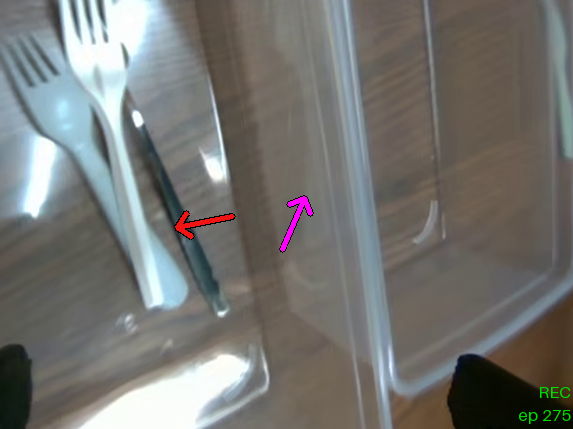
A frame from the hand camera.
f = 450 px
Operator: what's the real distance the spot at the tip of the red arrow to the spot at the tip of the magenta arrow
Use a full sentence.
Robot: From the spot at the tip of the red arrow to the spot at the tip of the magenta arrow it is 9.1 centimetres.
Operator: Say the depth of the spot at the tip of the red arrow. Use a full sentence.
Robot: The depth of the spot at the tip of the red arrow is 25.9 centimetres.
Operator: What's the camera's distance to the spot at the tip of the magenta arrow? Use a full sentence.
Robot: The spot at the tip of the magenta arrow appears at a camera distance of 30.8 centimetres.
